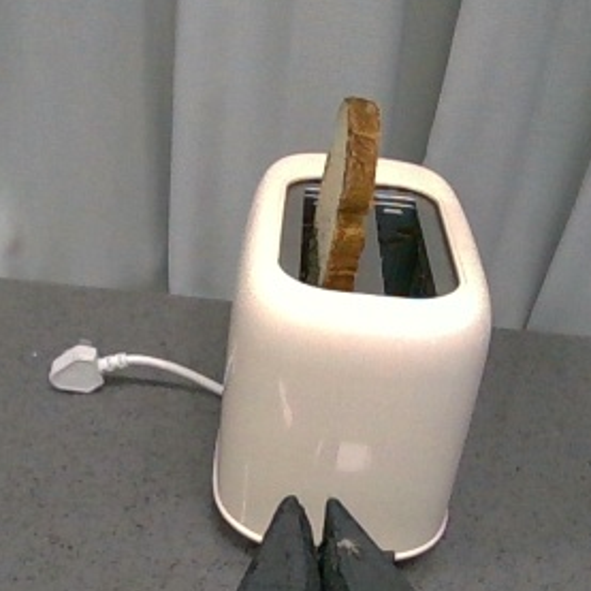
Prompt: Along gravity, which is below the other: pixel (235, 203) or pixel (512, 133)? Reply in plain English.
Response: It's pixel (235, 203).

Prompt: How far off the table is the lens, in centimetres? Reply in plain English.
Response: It's 35.5 cm up.

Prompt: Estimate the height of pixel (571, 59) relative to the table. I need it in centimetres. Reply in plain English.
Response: It's 22.2 cm up.

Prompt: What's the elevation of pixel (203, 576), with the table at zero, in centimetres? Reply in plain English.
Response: It's 0.0 cm up.

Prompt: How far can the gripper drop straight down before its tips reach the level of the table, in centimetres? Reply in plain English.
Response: The tips are 28.1 cm up.

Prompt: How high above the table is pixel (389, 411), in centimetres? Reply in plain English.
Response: It's 11.7 cm up.

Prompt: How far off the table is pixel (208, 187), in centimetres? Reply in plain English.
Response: Its height is 10.2 cm.

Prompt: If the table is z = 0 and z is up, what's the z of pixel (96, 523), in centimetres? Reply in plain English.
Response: It's 0.0 cm up.

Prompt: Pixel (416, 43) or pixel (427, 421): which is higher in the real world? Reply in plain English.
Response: It's pixel (416, 43).

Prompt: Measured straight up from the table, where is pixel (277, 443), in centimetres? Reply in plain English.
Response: Its height is 8.9 cm.

